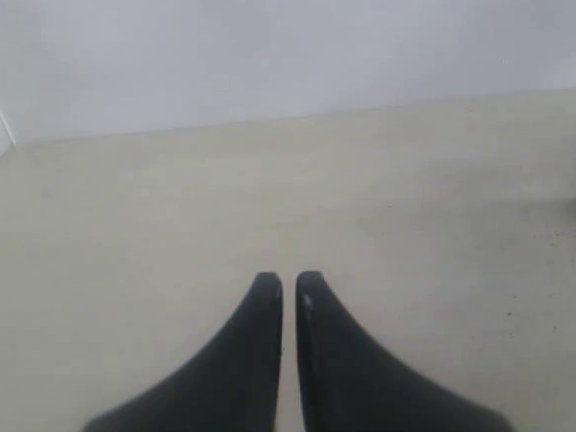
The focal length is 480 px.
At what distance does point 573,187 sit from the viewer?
14.52 inches

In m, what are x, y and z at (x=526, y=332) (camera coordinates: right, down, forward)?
(0.129, 0.063, 0.269)

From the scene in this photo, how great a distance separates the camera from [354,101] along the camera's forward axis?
21.41 inches

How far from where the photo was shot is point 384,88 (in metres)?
0.535

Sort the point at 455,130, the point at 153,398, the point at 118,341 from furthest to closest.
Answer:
the point at 455,130 → the point at 118,341 → the point at 153,398

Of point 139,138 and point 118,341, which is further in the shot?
point 139,138

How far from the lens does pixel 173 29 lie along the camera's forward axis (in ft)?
1.614

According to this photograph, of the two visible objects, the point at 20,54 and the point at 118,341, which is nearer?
the point at 118,341

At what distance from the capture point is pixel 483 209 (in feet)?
1.196

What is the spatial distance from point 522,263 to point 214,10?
365 millimetres

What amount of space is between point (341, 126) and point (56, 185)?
0.986ft

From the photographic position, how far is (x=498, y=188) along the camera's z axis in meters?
0.383

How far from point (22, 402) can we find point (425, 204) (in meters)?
0.297

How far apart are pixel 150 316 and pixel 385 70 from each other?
0.359 m

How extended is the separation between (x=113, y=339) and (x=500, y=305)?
0.234 metres

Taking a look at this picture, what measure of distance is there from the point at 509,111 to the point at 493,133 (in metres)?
0.055

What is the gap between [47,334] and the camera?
32.0cm

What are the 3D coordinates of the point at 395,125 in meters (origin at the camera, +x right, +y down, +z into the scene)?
(0.112, -0.095, 0.504)

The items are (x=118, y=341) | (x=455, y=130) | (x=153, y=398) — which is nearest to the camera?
(x=153, y=398)

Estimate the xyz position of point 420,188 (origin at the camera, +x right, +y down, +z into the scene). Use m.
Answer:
(0.109, -0.023, 0.400)

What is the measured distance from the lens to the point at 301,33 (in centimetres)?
49.7

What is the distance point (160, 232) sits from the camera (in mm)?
398

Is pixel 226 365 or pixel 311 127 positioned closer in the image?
pixel 226 365
